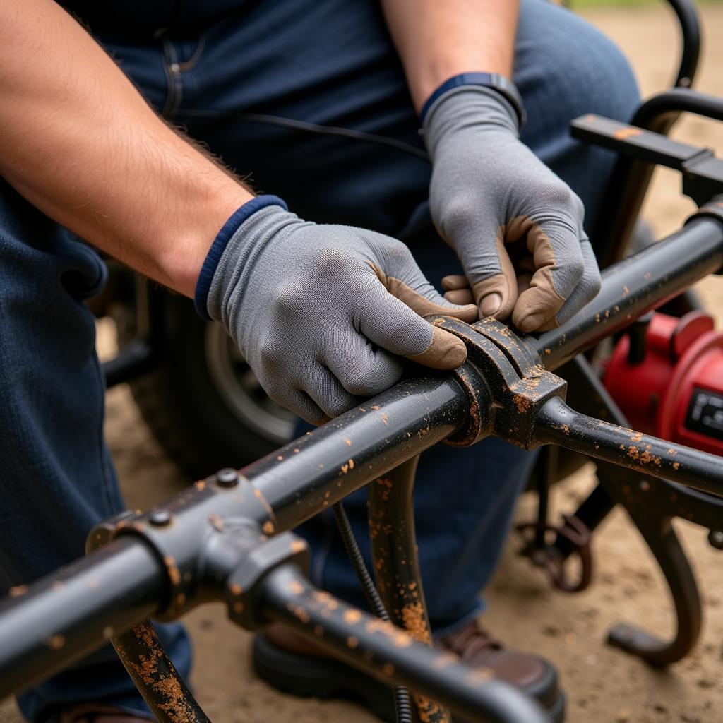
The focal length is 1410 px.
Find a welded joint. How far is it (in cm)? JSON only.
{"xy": [195, 537], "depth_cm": 74.6}
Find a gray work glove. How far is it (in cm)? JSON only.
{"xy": [327, 311], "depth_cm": 89.4}
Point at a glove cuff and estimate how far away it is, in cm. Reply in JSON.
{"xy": [222, 244], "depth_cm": 93.2}
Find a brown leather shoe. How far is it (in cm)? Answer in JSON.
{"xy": [508, 665], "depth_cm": 130.8}
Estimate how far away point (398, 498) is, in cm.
95.4
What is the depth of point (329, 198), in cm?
124.2
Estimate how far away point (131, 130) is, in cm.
96.1
